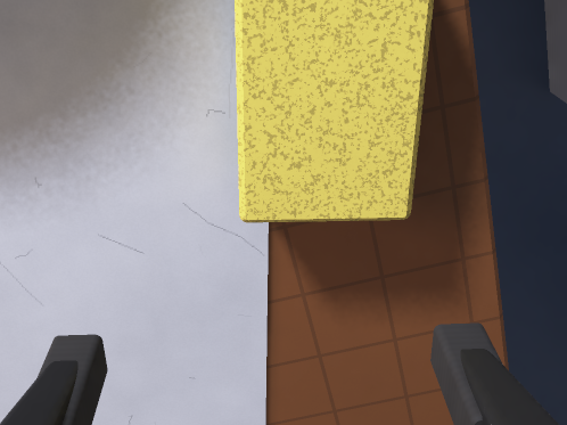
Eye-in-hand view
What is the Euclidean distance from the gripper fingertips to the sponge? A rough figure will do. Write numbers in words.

nine centimetres

